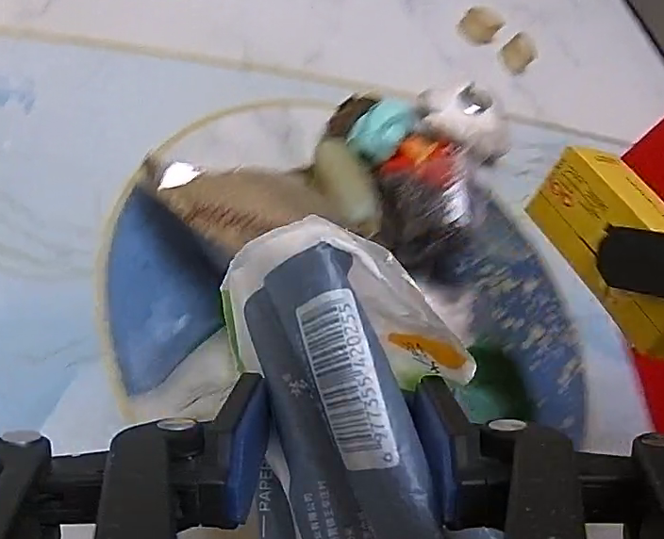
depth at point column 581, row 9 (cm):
62
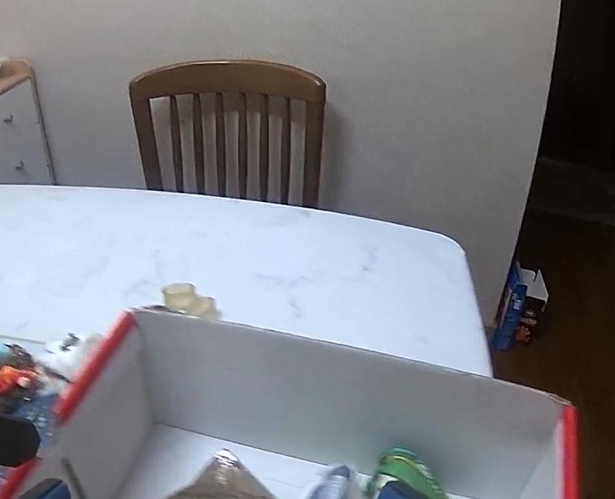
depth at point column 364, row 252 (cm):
61
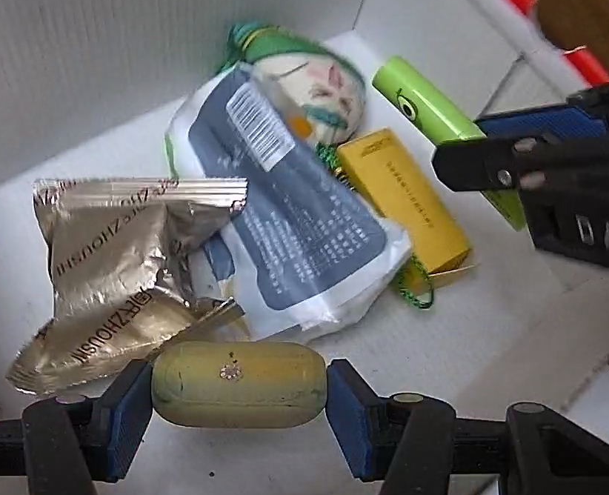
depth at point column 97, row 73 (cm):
23
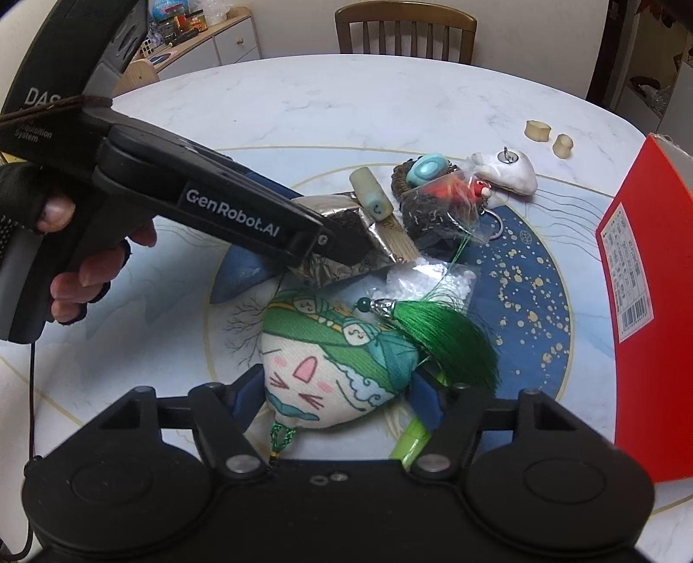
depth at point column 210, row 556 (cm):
3
